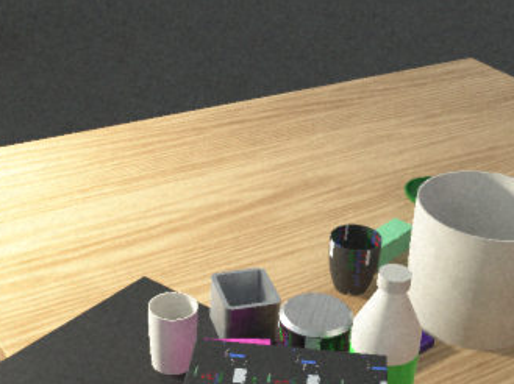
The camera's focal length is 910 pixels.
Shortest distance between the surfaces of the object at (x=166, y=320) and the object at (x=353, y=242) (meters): 0.205
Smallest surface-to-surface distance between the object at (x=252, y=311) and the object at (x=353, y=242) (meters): 0.092
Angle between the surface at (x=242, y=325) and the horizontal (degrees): 90
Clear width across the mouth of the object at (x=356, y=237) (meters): 0.061
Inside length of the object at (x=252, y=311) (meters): 0.064
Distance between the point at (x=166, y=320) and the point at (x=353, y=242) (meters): 0.305
